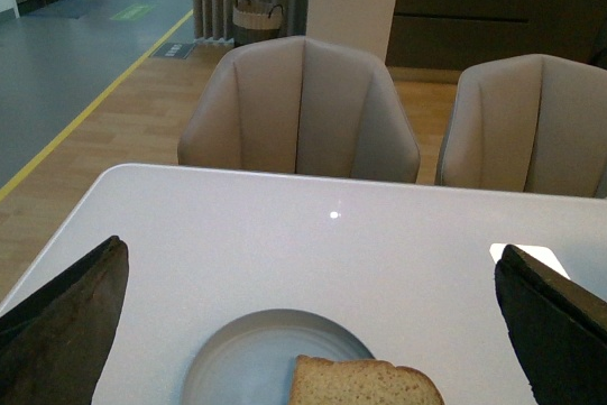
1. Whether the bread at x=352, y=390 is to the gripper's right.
Yes
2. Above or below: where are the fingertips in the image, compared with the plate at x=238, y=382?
Above
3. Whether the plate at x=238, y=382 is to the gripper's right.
No
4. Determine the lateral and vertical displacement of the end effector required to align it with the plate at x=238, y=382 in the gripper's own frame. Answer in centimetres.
3.9 to the left / 35.1 down
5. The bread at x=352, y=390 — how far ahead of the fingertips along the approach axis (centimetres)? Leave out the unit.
16.9
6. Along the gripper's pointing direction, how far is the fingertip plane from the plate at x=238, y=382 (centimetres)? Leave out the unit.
20.2
